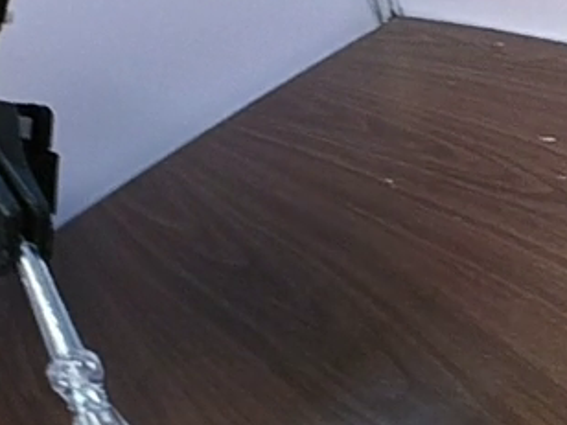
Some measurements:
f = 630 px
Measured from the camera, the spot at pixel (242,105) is 80.2 centimeters away.
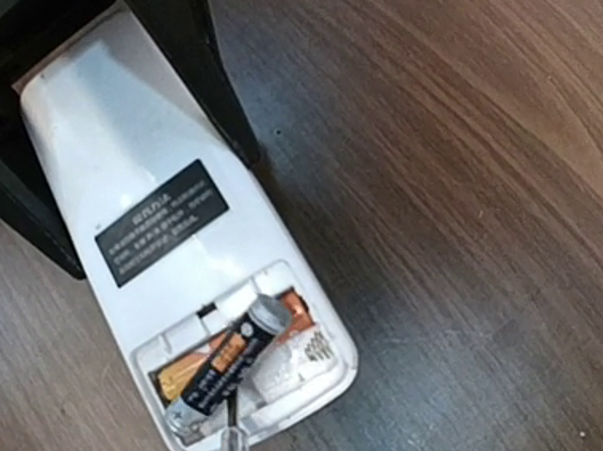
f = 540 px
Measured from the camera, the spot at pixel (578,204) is 20.5 centimeters away.
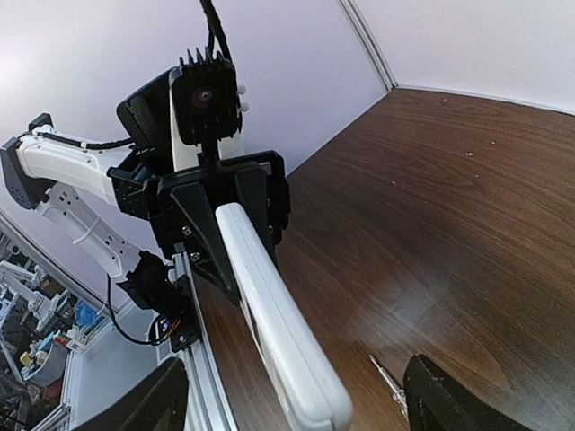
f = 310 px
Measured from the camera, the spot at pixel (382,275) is 38.4 centimeters away.
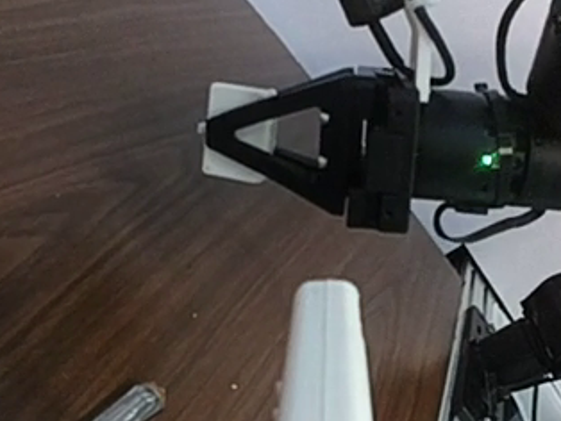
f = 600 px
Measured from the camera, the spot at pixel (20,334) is 22.2 centimeters away.
